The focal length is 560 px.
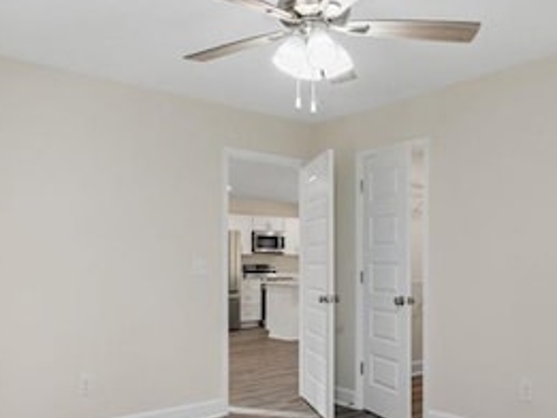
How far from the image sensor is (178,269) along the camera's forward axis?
4.43 meters

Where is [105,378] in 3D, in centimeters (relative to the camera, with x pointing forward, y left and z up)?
(399, 122, -123)

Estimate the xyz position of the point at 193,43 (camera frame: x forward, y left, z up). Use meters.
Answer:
(3.43, 0.50, 0.97)

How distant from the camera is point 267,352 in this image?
7.50 meters

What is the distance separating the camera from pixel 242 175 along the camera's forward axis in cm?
790

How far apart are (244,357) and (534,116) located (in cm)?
489

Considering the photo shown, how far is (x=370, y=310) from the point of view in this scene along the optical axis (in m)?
4.62

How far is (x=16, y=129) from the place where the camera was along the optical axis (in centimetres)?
376

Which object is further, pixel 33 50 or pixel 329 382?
pixel 329 382

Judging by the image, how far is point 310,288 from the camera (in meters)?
4.87

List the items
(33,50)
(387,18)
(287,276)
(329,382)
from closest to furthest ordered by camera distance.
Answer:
1. (387,18)
2. (33,50)
3. (329,382)
4. (287,276)

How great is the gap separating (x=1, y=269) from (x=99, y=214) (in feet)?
2.43

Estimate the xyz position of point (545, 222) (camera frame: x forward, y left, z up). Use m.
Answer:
(3.49, -1.73, -0.10)

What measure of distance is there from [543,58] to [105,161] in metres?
3.07

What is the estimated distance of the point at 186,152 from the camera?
4536mm

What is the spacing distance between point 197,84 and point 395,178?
169 centimetres

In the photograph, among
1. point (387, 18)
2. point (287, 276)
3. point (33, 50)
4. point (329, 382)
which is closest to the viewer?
point (387, 18)

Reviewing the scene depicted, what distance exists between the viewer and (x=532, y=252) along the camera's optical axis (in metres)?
3.54

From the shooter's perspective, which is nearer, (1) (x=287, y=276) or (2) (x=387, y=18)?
(2) (x=387, y=18)

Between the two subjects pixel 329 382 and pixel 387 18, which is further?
pixel 329 382

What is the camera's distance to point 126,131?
4.24 m

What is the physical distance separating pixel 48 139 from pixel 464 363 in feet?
10.8

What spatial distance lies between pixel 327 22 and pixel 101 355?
283cm
